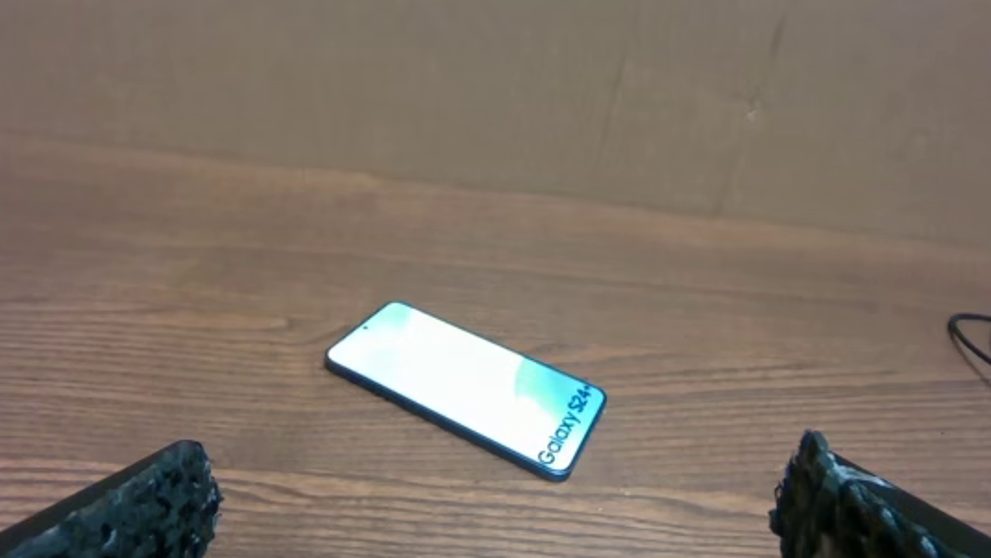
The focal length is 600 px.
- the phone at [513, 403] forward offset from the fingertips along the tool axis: 20 cm
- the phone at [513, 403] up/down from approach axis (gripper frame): down by 15 cm
